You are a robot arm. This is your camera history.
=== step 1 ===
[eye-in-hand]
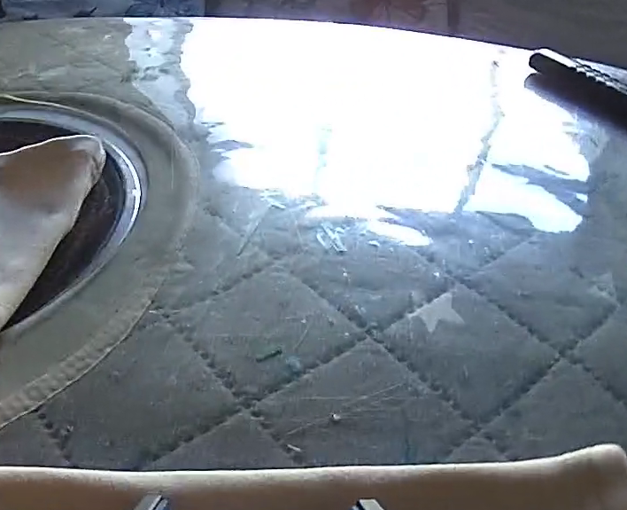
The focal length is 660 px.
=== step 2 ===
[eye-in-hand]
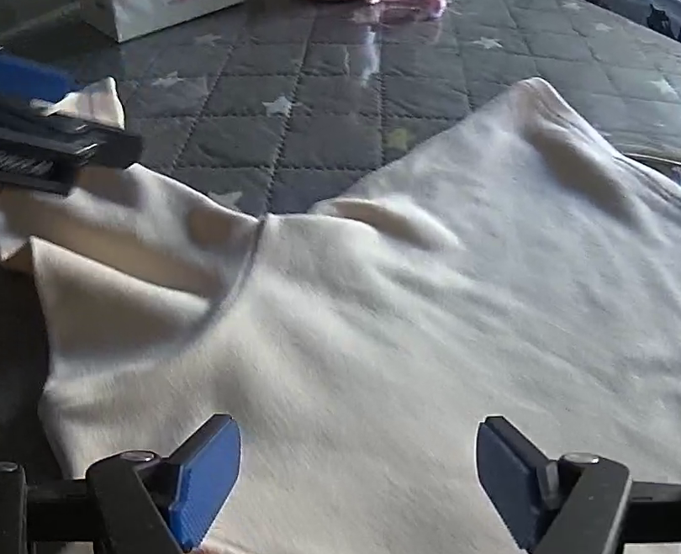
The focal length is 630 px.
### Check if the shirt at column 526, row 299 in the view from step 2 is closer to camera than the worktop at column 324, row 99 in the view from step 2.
Yes

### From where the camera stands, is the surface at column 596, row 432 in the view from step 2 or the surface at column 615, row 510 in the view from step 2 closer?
The surface at column 615, row 510 in the view from step 2

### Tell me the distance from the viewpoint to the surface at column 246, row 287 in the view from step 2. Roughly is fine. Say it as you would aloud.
Nine inches

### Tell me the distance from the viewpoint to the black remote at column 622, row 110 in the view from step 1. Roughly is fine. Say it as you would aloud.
Eighteen inches

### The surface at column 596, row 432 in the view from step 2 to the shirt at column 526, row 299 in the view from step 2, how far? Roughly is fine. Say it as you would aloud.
Three inches

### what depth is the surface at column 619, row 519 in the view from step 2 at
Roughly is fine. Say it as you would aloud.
Three inches

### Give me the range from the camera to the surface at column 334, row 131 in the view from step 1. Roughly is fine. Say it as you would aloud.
Fifteen inches

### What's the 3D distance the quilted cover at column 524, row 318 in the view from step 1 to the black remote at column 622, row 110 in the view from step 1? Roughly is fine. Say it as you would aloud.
Twelve inches

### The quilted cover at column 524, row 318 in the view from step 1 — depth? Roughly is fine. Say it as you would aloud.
Ten inches

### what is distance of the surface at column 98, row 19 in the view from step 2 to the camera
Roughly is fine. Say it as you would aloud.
Eighteen inches

